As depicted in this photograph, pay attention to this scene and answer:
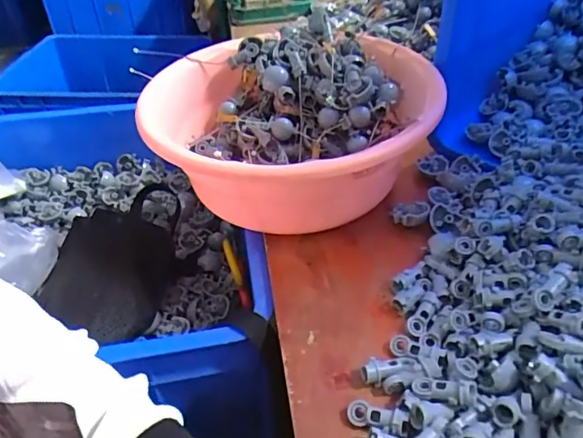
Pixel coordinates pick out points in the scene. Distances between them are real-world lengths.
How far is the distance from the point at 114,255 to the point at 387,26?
68.6 centimetres

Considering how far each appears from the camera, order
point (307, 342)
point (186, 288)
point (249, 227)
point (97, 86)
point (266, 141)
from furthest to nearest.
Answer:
1. point (97, 86)
2. point (186, 288)
3. point (266, 141)
4. point (249, 227)
5. point (307, 342)

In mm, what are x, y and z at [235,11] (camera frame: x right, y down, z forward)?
(-146, -543, 1287)

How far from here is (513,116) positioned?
67.4 centimetres

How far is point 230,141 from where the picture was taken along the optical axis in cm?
64.1

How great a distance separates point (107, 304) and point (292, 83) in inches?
13.63

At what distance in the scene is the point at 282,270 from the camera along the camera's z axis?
0.512 m

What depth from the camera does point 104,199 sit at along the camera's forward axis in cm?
84.5

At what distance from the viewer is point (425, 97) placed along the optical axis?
26.58 inches

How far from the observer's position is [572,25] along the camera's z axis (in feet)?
2.700

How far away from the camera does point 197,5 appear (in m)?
1.822

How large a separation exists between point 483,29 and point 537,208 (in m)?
0.329

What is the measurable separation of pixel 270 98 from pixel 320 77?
0.068 metres

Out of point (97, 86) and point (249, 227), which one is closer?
point (249, 227)

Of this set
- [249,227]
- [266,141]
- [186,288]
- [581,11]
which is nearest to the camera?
[249,227]

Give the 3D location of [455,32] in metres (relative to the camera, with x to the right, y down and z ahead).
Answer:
(0.198, -0.225, 0.597)

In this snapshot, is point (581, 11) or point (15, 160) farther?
point (15, 160)

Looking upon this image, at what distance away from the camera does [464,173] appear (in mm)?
604

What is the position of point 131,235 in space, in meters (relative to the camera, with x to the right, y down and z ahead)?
(-0.213, 0.021, 0.665)

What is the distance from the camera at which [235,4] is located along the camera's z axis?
130.3cm

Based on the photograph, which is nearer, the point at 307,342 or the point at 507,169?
the point at 307,342

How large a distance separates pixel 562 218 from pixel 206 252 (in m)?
0.468

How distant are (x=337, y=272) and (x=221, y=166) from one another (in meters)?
0.162
